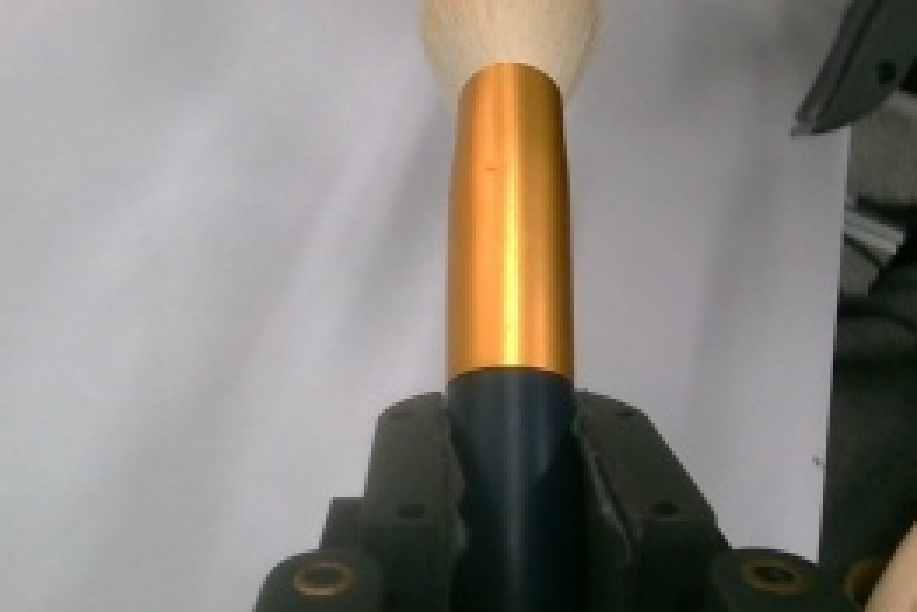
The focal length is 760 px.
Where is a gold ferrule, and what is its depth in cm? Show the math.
Pixel: (509, 187)
Opposite edges: (449, 220), (568, 220)
Apparent span = 568 - 449 = 119 px
Physical span ≈ 1.4 cm
Distance = focal length × physical span / apparent span = 760 × 1.4 / 119 = 8.9 cm
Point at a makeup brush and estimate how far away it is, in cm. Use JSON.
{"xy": [509, 36], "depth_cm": 9.8}
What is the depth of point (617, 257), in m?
0.216
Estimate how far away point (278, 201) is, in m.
0.198
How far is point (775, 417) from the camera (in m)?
0.200
